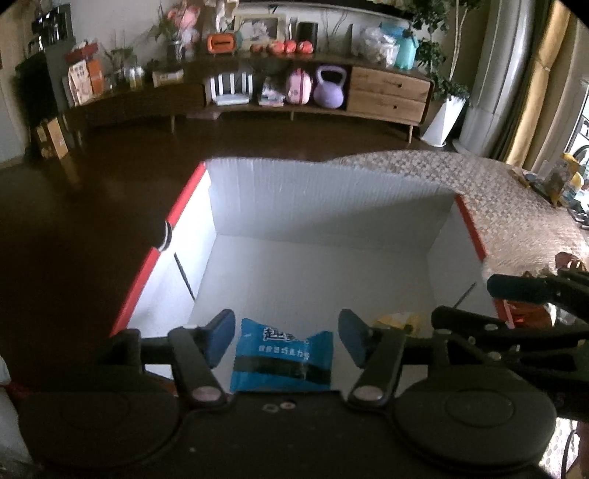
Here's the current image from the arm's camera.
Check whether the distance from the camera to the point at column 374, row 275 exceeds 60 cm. no
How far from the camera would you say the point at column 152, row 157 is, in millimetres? 1363 mm
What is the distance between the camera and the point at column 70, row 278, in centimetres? 84.9 cm
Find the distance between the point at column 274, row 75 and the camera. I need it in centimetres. 144.1 cm
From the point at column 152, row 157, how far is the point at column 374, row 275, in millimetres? 1482 mm
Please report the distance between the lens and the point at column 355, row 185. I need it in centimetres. 26.8 cm
